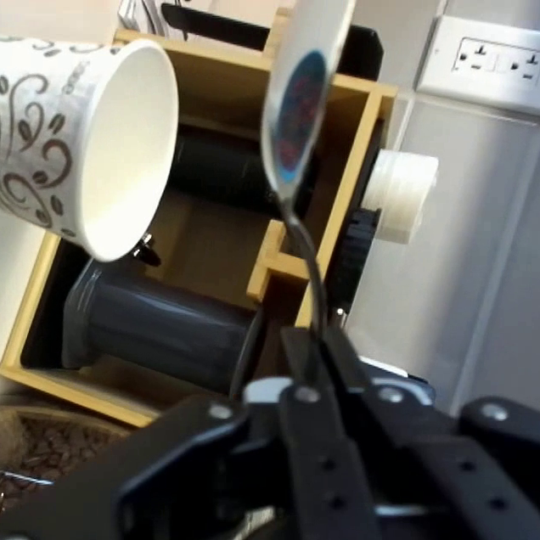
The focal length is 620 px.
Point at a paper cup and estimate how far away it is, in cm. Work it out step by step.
Position in the image: (65, 104)
Edges: (55, 233), (62, 43)
Size in pixels = √((62 - 55)² + (233 - 43)²) = 190 px
Real size ≈ 7.2 cm
Distance = focal length × real size / size in pixels = 620 × 7.2 / 190 = 23.5 cm
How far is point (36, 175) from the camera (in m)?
0.230
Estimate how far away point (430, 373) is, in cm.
49.9
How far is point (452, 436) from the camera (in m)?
0.105
